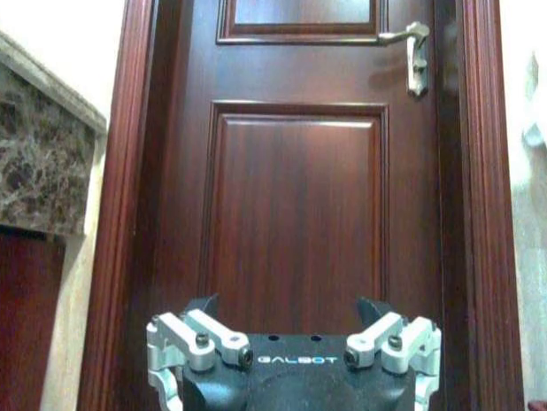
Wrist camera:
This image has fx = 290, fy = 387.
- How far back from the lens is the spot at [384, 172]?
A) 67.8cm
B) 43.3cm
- A)
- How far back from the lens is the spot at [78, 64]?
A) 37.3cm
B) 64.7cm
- B)
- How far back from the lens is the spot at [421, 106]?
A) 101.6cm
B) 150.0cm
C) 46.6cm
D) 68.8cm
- D)
